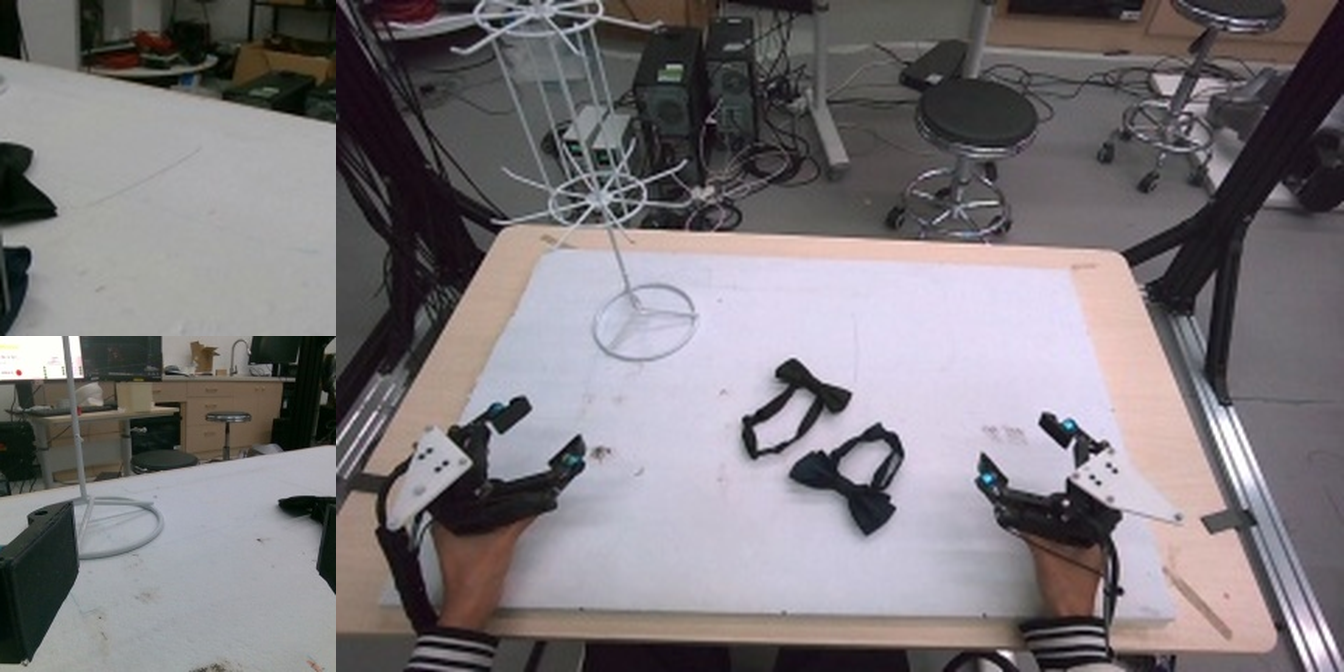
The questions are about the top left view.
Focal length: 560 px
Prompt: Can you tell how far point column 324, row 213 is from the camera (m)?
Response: 0.30 m

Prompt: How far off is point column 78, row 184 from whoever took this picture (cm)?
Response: 33 cm

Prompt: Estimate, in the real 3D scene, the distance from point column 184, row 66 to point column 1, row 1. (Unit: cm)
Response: 179 cm

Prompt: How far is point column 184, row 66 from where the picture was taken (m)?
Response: 3.08 m

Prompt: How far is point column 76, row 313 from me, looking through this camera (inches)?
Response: 8 in

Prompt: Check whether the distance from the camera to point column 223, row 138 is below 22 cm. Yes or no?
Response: no

